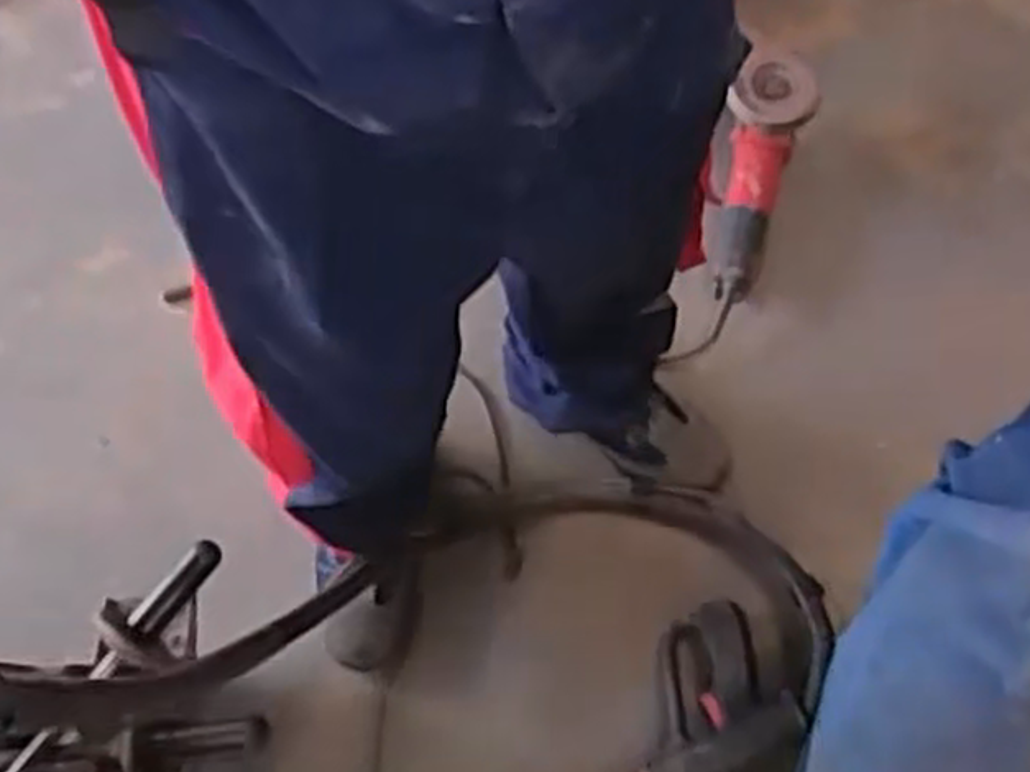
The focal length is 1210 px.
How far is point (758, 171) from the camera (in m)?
1.348
